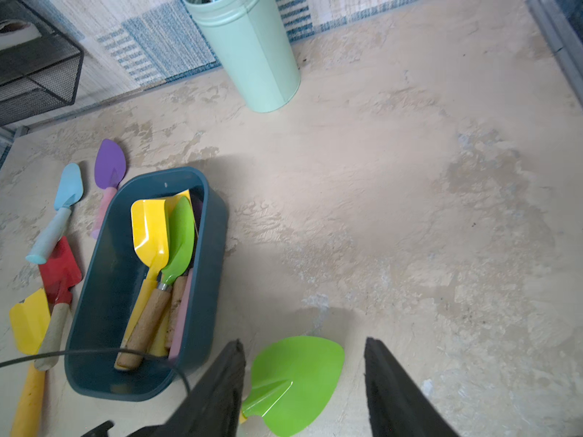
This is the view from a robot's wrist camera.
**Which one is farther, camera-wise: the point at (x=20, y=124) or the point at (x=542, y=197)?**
the point at (x=20, y=124)

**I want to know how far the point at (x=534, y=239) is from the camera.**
around 24.1 cm

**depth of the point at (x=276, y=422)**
around 24.3 cm

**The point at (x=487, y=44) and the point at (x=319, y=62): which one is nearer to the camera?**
the point at (x=487, y=44)

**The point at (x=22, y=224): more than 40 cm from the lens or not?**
yes

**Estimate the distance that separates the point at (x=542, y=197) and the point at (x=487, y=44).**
around 22.4 cm

